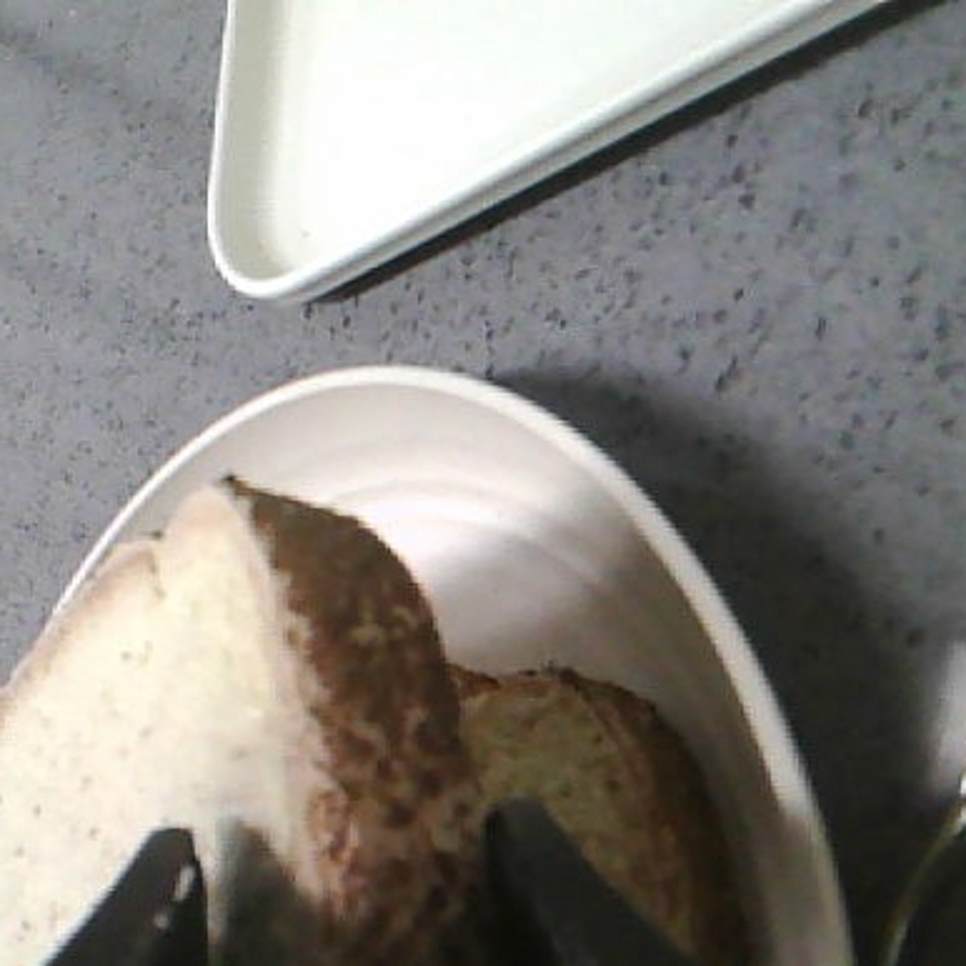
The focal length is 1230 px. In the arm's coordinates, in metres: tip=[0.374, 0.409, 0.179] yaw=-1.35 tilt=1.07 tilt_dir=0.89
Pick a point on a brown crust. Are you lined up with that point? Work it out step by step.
Brown crust: pixel (364, 754)
Spot straight below the gripper: (361, 910)
Gap right in the image ≈ 0.012 m
Gap up in the image ≈ 0.011 m
Image right, in the arm's axes = (cos(yaw), sin(yaw)) = (cos(-1.35), sin(-1.35)) = (0.219, -0.976)
Image up, in the arm's axes = (-sin(yaw), cos(yaw)) = (0.976, 0.219)
Move = gap right * image right + gap up * image up = 0.012 * (0.219, -0.976) + 0.011 * (0.976, 0.219) = (0.013, -0.009) m
New position = tip + move = (0.374, 0.409) + (0.013, -0.009) = (0.387, 0.400) m
Length of the move = sqrt(0.013^2 + (-0.009)^2) = 0.016 m
Lined up (within 0.02 m)? 0.016 < 0.02, so yes
